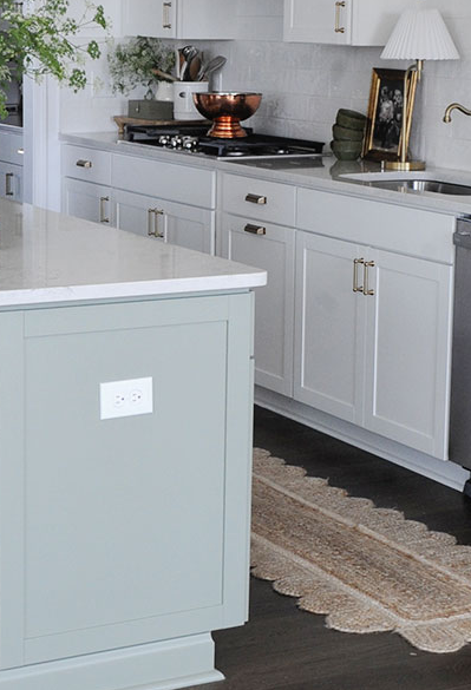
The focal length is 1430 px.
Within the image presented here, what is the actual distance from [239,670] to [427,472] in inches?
64.0

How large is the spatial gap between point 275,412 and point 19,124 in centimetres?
244

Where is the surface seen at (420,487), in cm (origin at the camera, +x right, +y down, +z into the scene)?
(59, 45, 465)

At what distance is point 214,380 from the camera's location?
10.3 feet

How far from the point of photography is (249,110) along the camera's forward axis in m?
6.14

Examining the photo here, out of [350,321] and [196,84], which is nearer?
[350,321]

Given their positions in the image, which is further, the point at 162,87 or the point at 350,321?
the point at 162,87

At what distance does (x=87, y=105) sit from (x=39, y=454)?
422 cm

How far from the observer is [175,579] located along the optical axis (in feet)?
10.5

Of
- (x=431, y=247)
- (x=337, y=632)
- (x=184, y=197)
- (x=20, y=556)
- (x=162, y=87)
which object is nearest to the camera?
(x=20, y=556)

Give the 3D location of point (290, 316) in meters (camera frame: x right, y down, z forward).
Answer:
(0.20, -0.10, 5.23)

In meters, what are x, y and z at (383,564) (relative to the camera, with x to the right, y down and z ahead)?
(0.40, 0.59, 3.93)

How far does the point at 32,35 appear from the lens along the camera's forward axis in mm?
3393

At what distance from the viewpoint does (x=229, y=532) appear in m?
3.23

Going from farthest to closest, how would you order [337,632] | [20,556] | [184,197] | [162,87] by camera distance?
[162,87] → [184,197] → [337,632] → [20,556]

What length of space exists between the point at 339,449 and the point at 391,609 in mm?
1425

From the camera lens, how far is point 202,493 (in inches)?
125

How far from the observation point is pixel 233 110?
610 centimetres

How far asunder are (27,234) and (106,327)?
2.53ft

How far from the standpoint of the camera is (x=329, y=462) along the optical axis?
4.88 m

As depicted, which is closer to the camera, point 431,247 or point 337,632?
point 337,632

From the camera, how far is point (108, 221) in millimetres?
6477

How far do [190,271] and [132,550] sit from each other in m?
0.61
